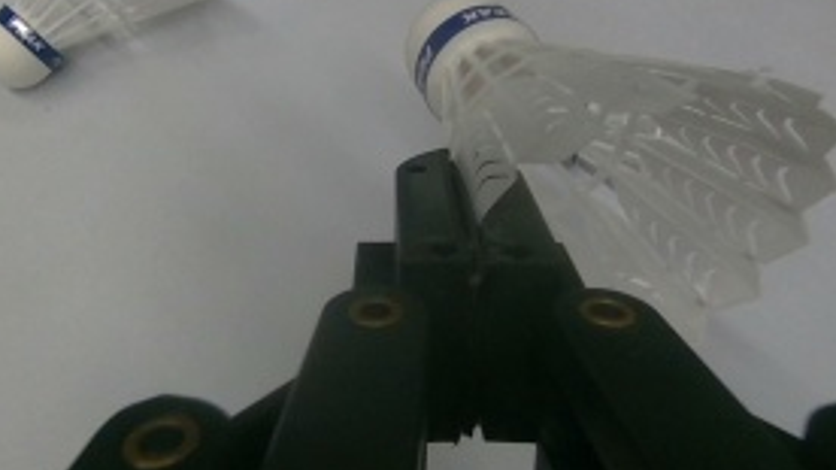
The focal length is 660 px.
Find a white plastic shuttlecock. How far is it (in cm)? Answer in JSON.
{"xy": [667, 150], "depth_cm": 12.7}
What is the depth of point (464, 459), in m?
0.20
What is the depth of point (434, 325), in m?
0.08
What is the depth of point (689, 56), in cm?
28.4
